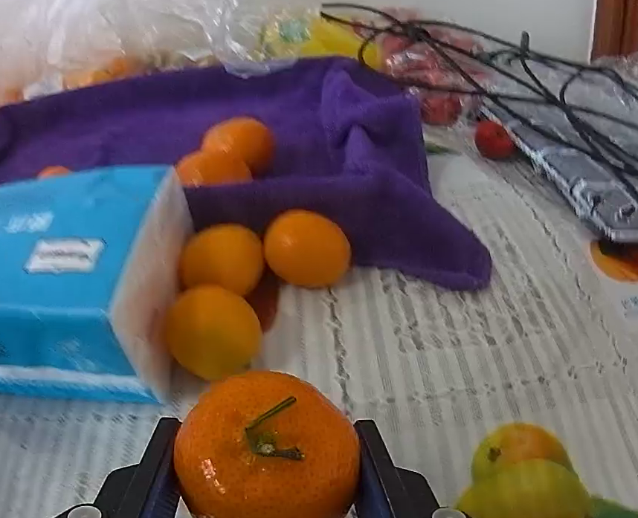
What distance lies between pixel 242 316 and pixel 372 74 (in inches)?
9.54

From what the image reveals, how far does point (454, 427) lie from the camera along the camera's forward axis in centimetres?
14.9

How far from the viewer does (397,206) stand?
19.8 cm

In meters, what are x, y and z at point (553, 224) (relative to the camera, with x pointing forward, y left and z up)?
(0.233, -0.132, 0.022)

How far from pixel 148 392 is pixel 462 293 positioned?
137mm

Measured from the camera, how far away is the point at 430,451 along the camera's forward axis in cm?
14.2

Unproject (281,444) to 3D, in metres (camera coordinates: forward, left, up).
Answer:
(0.090, 0.007, -0.038)

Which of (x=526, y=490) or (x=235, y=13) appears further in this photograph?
(x=235, y=13)

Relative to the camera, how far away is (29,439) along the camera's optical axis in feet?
0.462

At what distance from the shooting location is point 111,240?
0.457ft

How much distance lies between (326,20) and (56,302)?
388 millimetres

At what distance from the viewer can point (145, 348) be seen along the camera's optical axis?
0.142 m

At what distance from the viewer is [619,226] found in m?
0.210

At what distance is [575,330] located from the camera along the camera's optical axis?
0.587 feet

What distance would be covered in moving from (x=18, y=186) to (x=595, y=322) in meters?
0.268

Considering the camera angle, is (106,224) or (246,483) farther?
(106,224)

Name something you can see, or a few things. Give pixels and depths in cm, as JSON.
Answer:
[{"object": "orange mandarin", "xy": [268, 461], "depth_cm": 8.6}]
